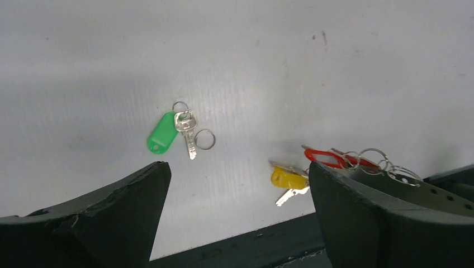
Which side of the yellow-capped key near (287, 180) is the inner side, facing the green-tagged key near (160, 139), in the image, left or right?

left

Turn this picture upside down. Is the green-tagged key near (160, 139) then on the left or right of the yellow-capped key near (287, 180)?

right

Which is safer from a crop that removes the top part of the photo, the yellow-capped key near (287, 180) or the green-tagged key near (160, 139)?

the yellow-capped key

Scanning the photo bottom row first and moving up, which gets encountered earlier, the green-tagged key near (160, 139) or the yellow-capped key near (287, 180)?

the yellow-capped key

